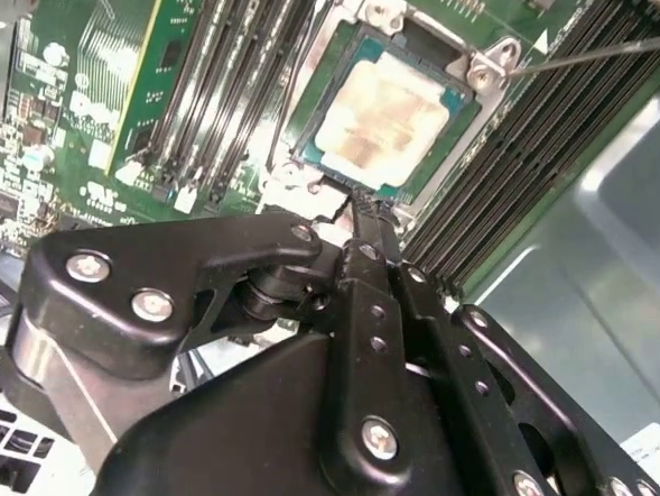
Straight-line distance, the socket near column 486, row 70 to point column 365, row 385: 13.9cm.
Relative to the camera, the socket near column 486, row 70 sits at a depth of 16.4cm.
The estimated depth of the cpu near column 382, row 115 from the camera is 17.2cm.
The z-distance from the camera to point column 277, row 281 is 10.7cm.
